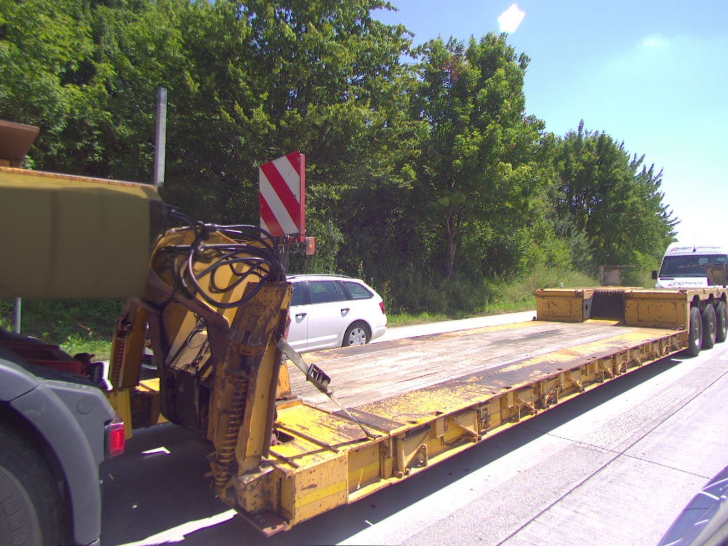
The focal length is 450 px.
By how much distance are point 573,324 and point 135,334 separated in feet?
24.2

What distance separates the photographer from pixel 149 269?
2082mm

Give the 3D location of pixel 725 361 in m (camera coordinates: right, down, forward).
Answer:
(6.00, 1.41, 7.71)

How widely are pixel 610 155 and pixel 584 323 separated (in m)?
31.1

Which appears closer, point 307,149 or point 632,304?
point 307,149

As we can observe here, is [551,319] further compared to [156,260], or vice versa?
[551,319]

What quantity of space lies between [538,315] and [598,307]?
1159 mm

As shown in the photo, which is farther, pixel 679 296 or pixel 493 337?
pixel 679 296

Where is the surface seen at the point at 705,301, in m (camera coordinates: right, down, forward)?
(6.65, 0.53, 9.03)

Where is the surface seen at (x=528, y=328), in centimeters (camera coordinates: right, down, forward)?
(278, 91, 779)

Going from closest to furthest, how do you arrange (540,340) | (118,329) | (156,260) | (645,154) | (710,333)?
(156,260)
(118,329)
(540,340)
(710,333)
(645,154)

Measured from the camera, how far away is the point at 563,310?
9625mm

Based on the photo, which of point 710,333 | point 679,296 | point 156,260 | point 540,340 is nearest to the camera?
point 156,260

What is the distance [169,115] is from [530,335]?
19.6ft

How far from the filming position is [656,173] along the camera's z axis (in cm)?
4065

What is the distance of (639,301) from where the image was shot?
8.64m

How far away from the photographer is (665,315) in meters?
8.33

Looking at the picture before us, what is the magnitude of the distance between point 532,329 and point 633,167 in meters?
40.4

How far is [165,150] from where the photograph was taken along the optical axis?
7.70 ft

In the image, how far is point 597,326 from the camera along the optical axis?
7.98 meters

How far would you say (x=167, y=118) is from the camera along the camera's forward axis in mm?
2367

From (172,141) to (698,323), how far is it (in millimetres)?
9640

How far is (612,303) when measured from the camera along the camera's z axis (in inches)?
371
